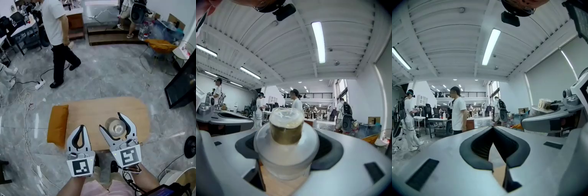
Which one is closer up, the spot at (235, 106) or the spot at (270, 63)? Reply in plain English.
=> The spot at (270, 63) is nearer.
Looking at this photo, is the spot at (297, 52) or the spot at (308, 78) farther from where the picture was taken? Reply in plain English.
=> Probably the spot at (308, 78).
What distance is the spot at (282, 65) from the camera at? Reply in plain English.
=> Its depth is about 2.14m.
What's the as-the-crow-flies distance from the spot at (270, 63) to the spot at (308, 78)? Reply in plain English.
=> Roughly 1.75m in a straight line.
